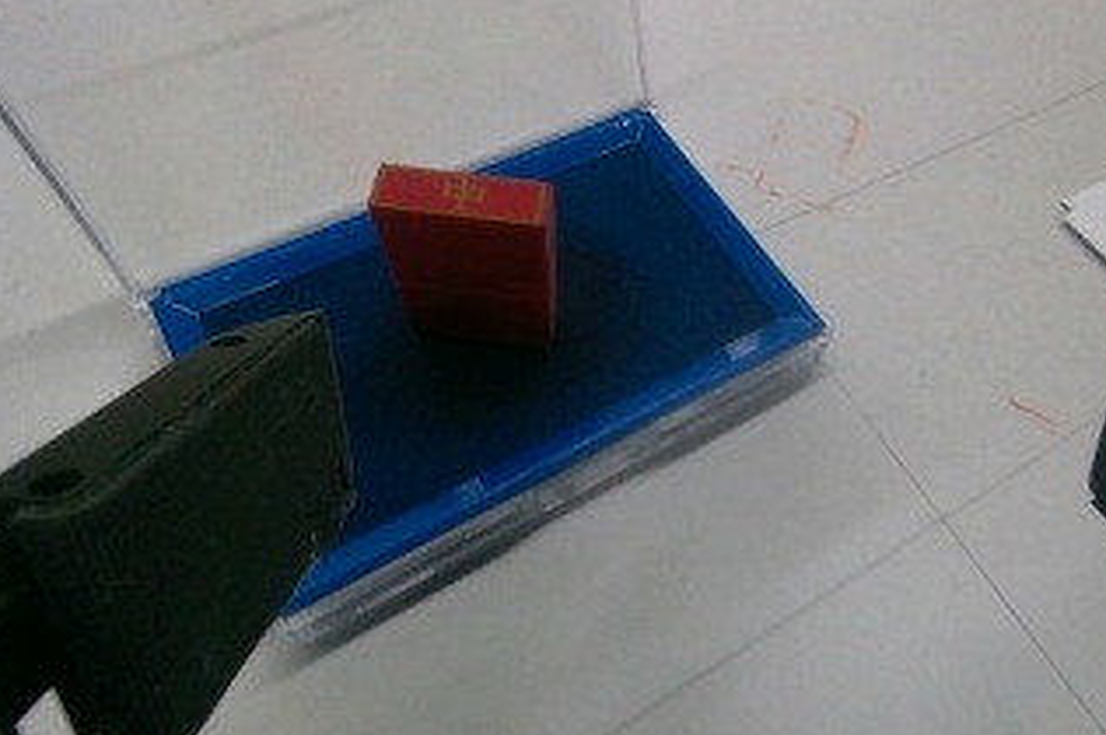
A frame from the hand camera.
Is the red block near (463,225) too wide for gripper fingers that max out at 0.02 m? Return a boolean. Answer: true
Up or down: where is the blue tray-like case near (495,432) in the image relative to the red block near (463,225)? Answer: down
